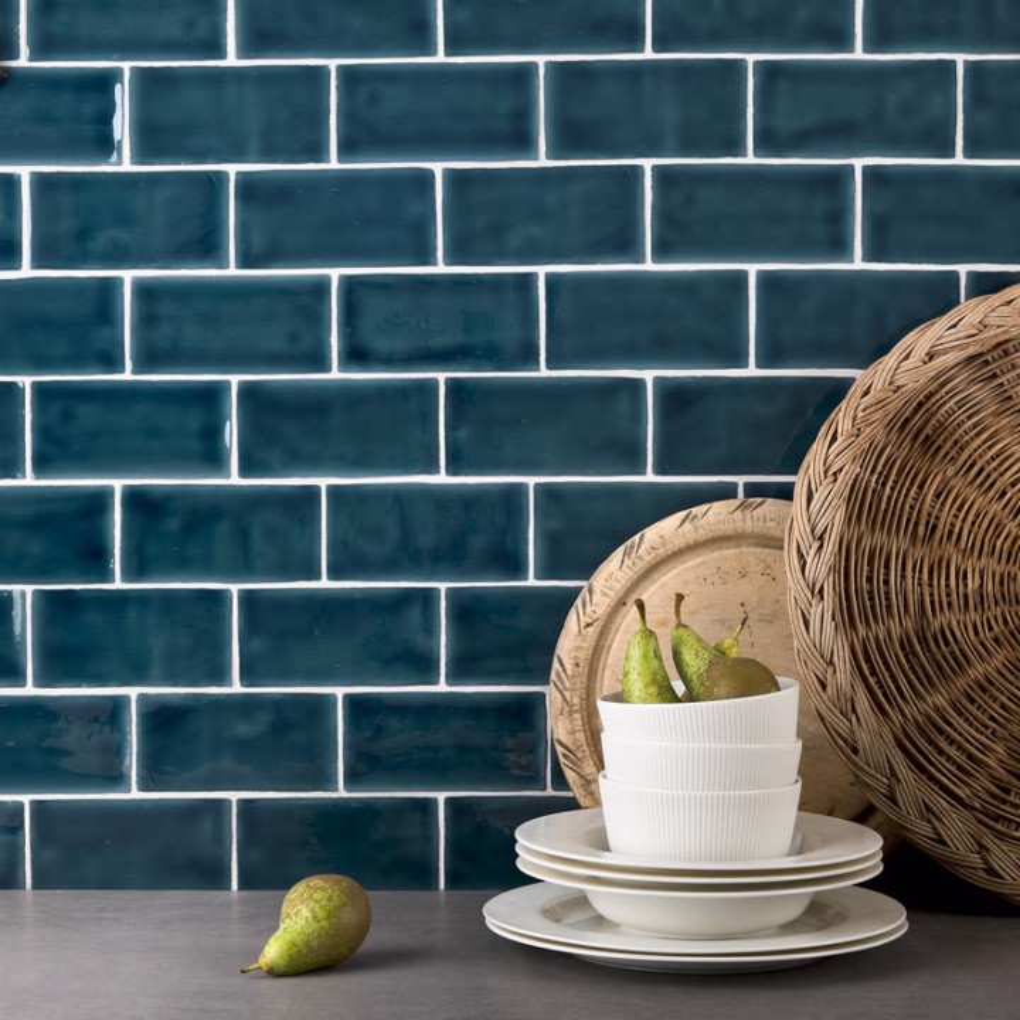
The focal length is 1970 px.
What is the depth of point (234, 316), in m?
1.53
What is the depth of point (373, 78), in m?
1.52
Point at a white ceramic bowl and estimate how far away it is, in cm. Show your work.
Pixel: (699, 904)
Edge pixels: (517, 864), (874, 876)
Span in pixels = sqrt((874 - 517)**2 + (876 - 864)**2) = 357 px
Real span ~ 22.6 cm
Distance = focal length * real span / span in pixels = 1970 * 22.6 / 357 = 124.7 cm
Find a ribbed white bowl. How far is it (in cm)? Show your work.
Pixel: (699, 822)
Edge pixels: (605, 820), (795, 823)
Span in pixels = sqrt((795 - 605)**2 + (823 - 820)**2) = 190 px
Real span ~ 12.0 cm
Distance = focal length * real span / span in pixels = 1970 * 12.0 / 190 = 124.4 cm
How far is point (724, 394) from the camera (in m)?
1.52
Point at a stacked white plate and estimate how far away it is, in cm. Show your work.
Pixel: (697, 900)
Edge pixels: (496, 897), (904, 911)
Span in pixels = sqrt((904 - 496)**2 + (911 - 897)**2) = 408 px
Real span ~ 25.9 cm
Distance = focal length * real span / span in pixels = 1970 * 25.9 / 408 = 125.1 cm
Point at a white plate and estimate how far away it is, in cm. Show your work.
Pixel: (775, 945)
Edge pixels: (486, 922), (903, 931)
Span in pixels = sqrt((903 - 486)**2 + (931 - 922)**2) = 417 px
Real span ~ 26.9 cm
Distance = focal length * real span / span in pixels = 1970 * 26.9 / 417 = 127.1 cm
